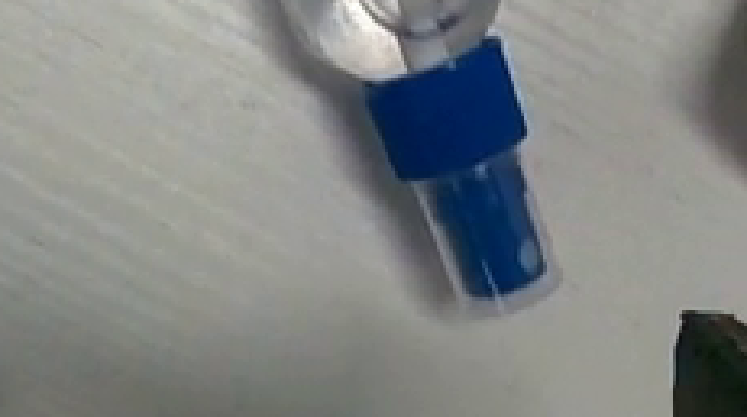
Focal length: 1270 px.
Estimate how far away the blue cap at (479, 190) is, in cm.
20.2
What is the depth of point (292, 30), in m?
0.207
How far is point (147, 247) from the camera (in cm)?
20.5
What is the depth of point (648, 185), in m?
0.225
